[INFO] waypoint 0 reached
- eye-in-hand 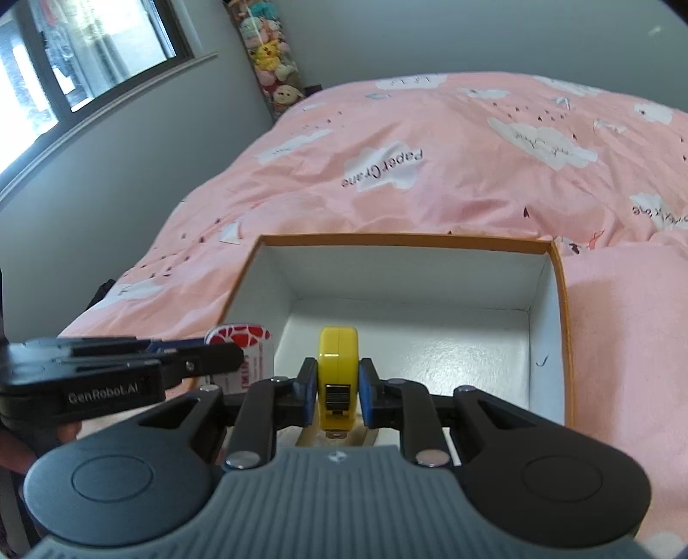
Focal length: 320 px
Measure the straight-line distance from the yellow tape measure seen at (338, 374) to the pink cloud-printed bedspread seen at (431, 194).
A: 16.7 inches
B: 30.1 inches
A
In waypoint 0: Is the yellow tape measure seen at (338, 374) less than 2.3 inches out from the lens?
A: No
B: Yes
A
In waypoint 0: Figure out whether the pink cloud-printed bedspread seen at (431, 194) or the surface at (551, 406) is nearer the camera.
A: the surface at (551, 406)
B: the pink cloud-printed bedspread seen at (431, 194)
A
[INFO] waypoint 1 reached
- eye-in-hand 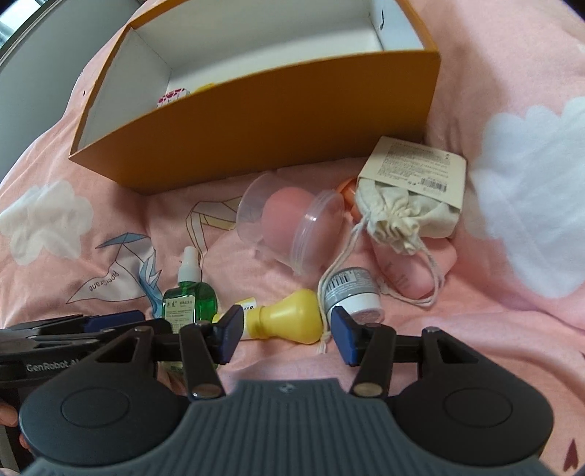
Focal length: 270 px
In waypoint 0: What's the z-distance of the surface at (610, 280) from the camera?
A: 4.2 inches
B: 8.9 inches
B
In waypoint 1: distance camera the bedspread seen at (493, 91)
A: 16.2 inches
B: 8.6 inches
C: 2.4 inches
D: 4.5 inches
D
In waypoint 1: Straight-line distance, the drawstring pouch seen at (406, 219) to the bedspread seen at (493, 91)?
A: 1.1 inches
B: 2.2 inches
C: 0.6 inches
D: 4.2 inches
D
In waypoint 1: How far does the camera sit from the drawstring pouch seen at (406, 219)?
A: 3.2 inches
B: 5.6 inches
B
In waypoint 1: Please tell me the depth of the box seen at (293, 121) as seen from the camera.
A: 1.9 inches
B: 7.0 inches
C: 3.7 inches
B
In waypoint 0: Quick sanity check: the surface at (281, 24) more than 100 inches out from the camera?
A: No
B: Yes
A
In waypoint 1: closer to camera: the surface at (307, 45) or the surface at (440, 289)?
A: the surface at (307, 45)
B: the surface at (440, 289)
B
